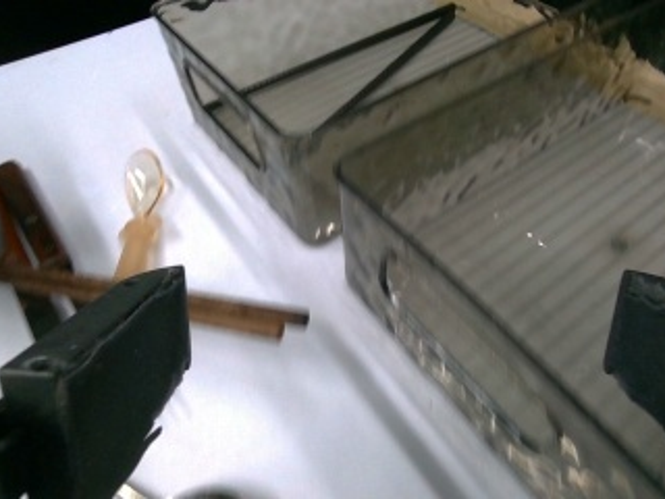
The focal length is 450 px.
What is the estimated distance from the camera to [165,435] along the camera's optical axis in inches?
7.60

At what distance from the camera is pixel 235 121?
27.3 centimetres

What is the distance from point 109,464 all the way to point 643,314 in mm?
89

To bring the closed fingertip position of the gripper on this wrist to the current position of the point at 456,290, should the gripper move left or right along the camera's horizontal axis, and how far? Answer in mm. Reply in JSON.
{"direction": "right", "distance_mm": 24}

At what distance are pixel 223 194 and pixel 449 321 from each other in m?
0.173

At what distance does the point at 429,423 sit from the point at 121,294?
0.150 metres

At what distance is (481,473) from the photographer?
174 mm

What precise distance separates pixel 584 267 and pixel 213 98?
0.762 ft

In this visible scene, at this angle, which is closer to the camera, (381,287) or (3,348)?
(381,287)

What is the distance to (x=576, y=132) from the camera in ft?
0.943

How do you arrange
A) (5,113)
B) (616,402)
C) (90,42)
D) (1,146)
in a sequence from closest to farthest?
(616,402) → (1,146) → (5,113) → (90,42)

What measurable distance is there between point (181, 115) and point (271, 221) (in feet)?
0.410

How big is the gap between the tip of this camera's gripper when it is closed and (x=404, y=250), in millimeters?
44

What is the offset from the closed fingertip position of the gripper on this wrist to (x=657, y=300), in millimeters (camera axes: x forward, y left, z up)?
(-38, -42, -2)

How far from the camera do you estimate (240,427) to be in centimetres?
19.3

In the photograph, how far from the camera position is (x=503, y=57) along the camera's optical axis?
0.226 meters

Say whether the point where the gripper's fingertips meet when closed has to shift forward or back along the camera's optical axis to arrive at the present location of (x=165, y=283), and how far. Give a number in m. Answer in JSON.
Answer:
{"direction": "back", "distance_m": 0.032}

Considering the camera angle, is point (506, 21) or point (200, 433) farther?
point (506, 21)

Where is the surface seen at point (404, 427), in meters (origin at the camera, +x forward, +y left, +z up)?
(0.187, -0.030, -0.074)

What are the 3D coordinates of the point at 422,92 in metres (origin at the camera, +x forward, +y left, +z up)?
(0.208, -0.042, 0.073)

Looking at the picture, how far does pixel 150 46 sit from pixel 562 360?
38.6 centimetres

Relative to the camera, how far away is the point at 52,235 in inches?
10.00

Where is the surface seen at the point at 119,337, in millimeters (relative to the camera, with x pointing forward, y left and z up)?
(65, 30, -13)

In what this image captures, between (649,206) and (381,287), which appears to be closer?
(381,287)

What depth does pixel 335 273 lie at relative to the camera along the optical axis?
0.773 ft

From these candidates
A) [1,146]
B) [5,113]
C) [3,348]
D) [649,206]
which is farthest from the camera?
[5,113]

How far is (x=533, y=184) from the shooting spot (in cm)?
26.3
